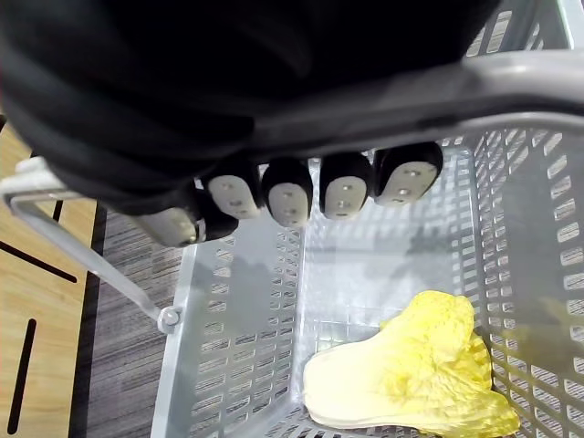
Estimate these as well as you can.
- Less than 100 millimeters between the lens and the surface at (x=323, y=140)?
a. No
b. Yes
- b
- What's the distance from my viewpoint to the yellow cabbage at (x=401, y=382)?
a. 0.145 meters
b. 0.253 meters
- b
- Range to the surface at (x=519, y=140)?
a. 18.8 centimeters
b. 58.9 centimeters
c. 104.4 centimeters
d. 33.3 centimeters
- a
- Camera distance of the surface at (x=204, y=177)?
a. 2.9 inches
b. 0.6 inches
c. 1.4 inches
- a
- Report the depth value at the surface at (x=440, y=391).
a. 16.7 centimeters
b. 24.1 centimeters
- b
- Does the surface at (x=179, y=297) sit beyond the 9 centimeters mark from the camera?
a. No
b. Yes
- b
